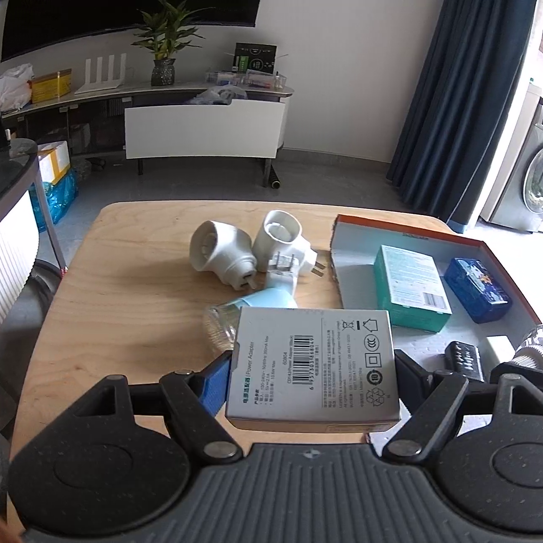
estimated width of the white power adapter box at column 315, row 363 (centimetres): 6.7
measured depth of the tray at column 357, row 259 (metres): 0.367
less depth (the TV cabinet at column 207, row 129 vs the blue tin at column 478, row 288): blue tin
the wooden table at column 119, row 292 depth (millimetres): 259
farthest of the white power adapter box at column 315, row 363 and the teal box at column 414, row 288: teal box
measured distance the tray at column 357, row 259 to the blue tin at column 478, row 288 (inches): 5.8
